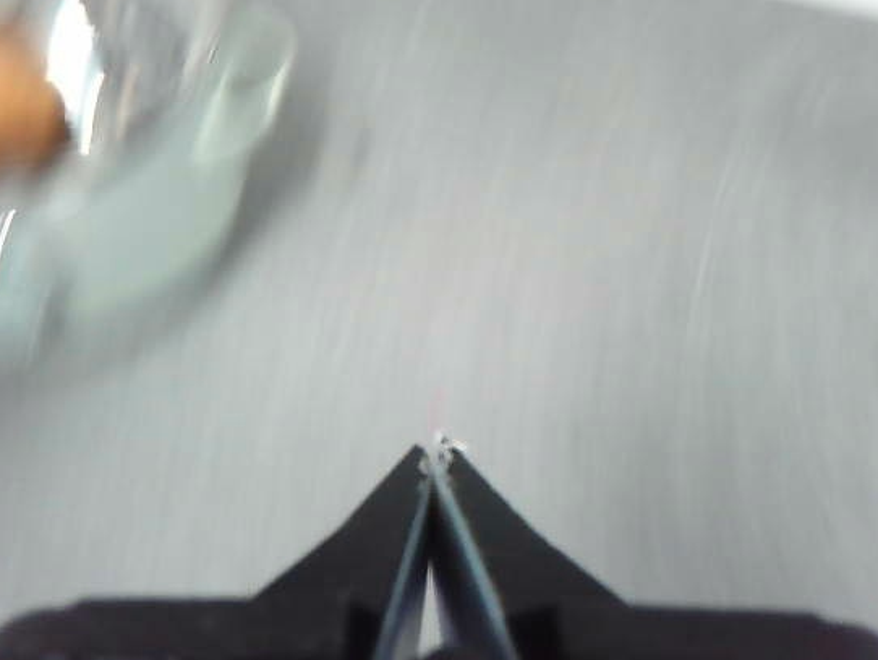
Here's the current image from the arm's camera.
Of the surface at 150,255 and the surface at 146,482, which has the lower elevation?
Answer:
The surface at 146,482.
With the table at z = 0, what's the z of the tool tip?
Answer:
28.4 cm.
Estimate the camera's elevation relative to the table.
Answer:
41.1 cm.
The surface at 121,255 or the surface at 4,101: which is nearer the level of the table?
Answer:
The surface at 121,255.
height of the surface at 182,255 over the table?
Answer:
5.7 cm.
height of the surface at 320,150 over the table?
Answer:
0.0 cm.
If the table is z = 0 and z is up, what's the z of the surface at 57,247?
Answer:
10.9 cm.
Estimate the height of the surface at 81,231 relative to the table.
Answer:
11.2 cm.
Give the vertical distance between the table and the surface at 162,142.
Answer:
13.5 cm.
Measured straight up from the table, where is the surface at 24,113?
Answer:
10.1 cm.
